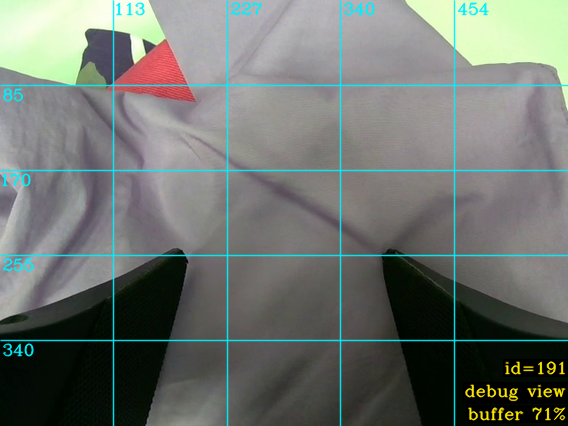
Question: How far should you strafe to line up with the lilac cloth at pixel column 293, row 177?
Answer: right: 0.4 cm

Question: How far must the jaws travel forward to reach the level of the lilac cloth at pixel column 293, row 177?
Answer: ~3.0 cm

